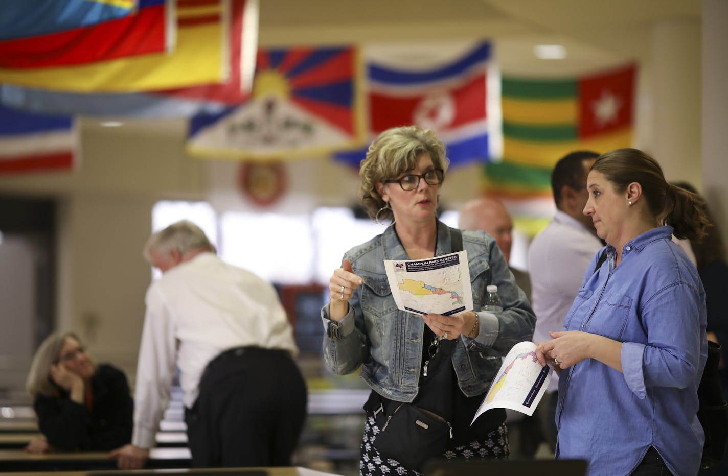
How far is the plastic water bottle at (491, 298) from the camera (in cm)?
534.4
